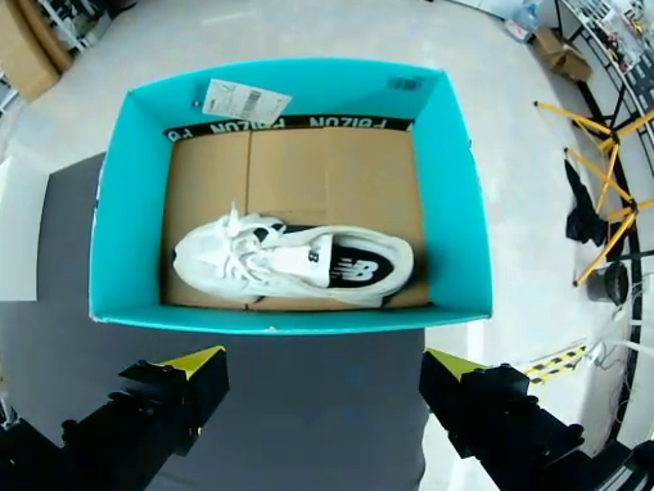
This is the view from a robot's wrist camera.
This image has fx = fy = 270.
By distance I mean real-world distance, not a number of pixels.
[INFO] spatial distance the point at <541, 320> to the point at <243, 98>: 65.3 in
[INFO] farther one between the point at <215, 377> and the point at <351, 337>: the point at <351, 337>
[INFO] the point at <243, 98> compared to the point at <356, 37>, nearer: the point at <243, 98>
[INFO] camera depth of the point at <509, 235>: 47.3 in
